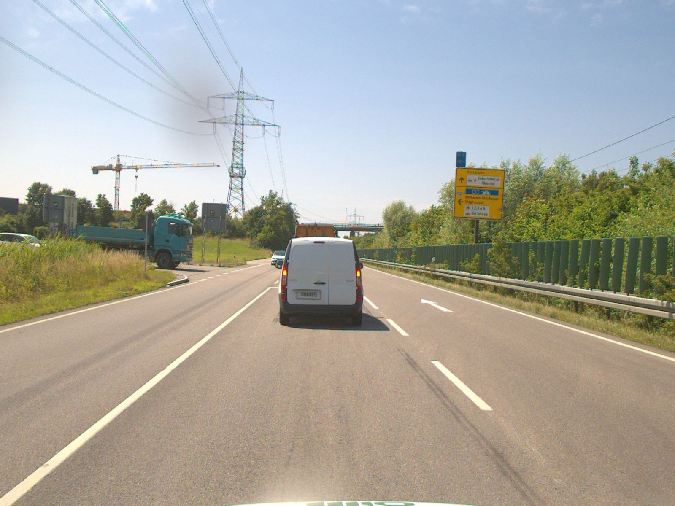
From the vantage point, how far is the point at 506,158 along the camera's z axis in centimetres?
3584

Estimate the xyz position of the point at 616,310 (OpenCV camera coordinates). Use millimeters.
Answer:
(6581, 1300, 16185)

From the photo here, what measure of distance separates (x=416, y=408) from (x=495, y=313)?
11390 mm

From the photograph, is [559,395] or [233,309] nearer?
[559,395]

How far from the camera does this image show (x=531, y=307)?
19.5 meters

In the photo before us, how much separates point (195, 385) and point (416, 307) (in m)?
12.1

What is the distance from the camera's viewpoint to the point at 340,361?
30.9ft

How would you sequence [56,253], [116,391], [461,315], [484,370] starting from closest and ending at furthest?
1. [116,391]
2. [484,370]
3. [461,315]
4. [56,253]

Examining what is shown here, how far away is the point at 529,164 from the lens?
3446 centimetres

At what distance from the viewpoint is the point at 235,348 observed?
1055cm

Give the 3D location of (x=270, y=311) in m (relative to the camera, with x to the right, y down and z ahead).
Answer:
(-1.67, 1.40, 17.02)

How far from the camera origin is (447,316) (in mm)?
16565

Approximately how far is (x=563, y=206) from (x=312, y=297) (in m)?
17.6

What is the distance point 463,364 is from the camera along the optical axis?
30.9 feet

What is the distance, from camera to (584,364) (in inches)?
384

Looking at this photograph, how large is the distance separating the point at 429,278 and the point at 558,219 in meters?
11.5

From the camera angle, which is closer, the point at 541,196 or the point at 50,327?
the point at 50,327

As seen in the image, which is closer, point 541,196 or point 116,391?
point 116,391

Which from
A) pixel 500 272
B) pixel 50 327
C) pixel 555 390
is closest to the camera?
pixel 555 390

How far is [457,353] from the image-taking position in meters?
10.5

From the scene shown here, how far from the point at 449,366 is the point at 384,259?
5700 centimetres

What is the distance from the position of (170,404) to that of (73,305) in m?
11.5

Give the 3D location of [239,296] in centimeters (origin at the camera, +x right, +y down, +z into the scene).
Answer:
(-326, 138, 2261)
